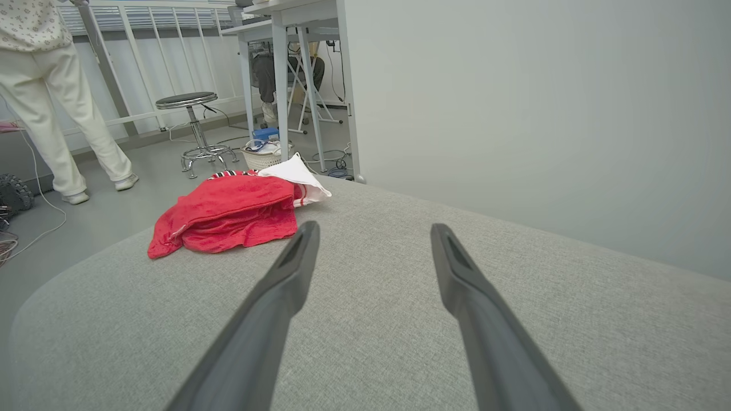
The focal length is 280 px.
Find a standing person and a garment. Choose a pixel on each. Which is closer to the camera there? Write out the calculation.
Standing person: at (70, 84), depth ≈ 138.2 cm
Garment: at (228, 214), depth ≈ 37.2 cm
Compare the depths: 37.2 < 138.2
Closer: garment
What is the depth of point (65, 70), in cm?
135.0
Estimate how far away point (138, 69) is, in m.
2.326
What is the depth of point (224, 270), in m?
0.325
